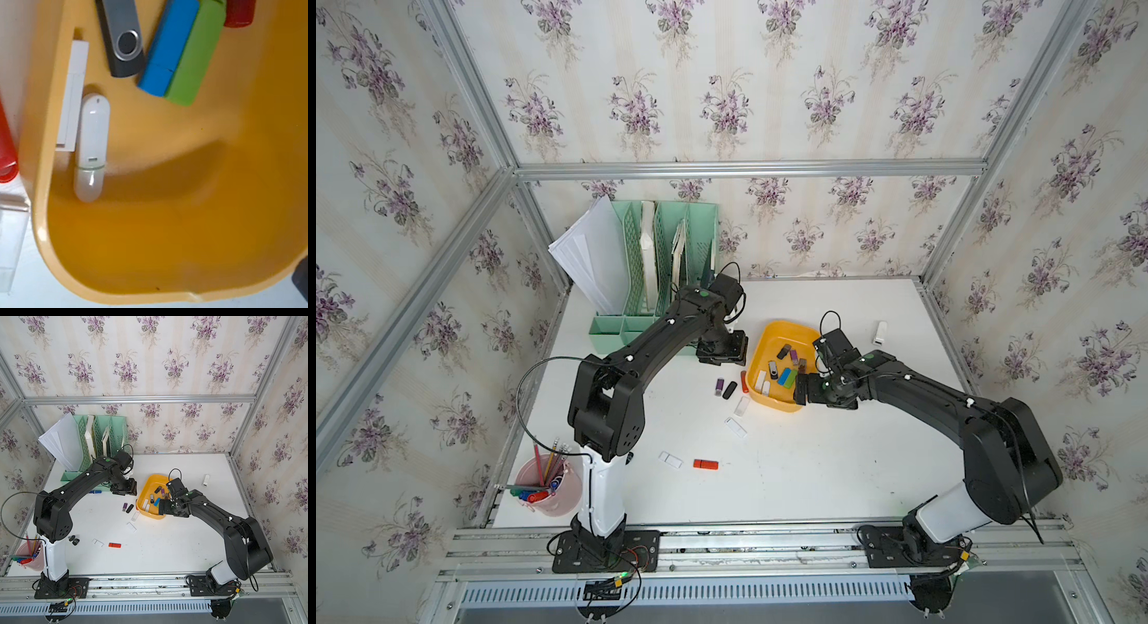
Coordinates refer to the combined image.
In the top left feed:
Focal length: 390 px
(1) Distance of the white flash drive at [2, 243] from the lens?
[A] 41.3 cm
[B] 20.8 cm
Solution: [B]
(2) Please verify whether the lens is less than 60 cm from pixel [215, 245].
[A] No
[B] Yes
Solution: [B]
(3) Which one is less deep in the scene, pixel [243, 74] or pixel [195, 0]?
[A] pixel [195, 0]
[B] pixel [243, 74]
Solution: [A]
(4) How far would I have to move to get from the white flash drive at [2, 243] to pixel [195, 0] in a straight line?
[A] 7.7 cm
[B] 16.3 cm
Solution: [B]
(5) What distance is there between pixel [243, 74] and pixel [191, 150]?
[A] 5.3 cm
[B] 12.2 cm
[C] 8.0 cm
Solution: [A]
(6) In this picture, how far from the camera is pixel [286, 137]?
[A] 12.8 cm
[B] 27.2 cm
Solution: [B]
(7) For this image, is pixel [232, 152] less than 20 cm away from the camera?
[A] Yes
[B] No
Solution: [B]
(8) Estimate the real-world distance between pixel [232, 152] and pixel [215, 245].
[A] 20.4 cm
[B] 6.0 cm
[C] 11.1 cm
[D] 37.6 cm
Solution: [B]
